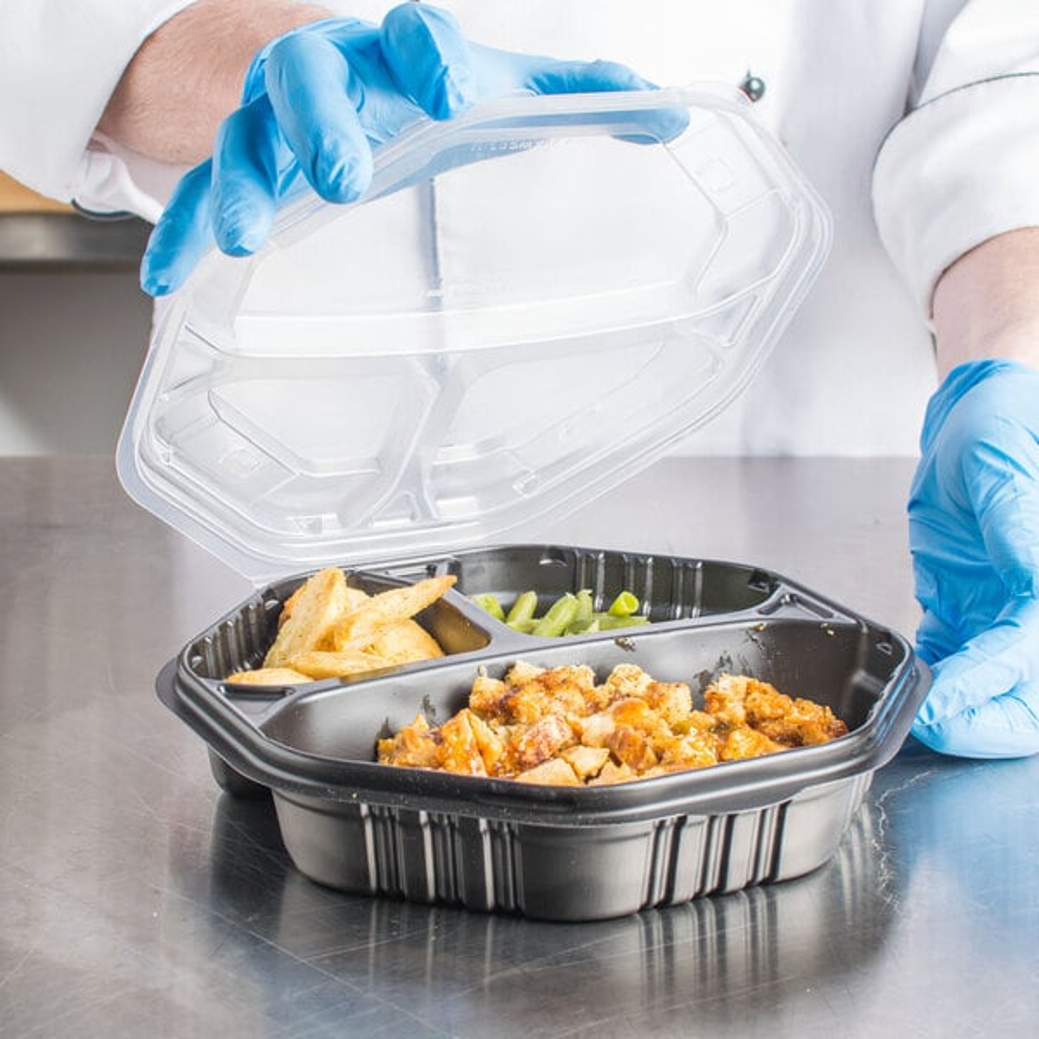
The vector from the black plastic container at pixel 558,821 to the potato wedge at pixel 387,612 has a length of 0.176 metres.
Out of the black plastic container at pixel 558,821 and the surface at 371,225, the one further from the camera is the surface at 371,225.
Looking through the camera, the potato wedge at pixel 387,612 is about 0.799 metres away.
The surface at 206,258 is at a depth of 0.744 metres.
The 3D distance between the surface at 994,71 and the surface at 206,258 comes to 0.519 metres.
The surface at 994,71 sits 1.115 metres from the camera.
